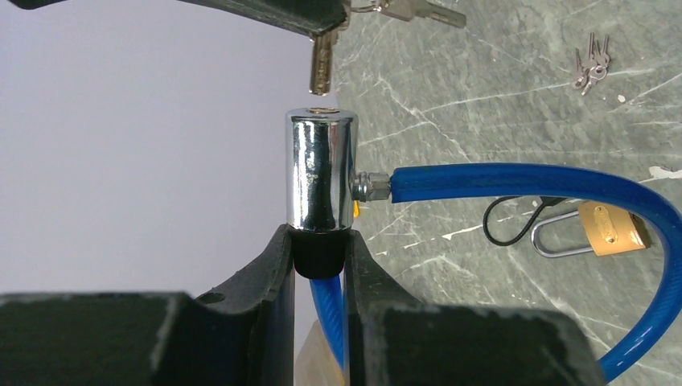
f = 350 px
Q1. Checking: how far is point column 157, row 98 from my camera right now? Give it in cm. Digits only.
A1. 71

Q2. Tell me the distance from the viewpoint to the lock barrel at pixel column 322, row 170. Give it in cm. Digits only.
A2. 11

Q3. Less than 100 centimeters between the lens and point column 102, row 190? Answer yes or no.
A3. yes

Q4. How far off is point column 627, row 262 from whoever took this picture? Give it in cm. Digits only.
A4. 34

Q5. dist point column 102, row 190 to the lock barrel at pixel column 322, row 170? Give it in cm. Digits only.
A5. 67

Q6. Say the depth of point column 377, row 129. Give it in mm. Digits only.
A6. 743

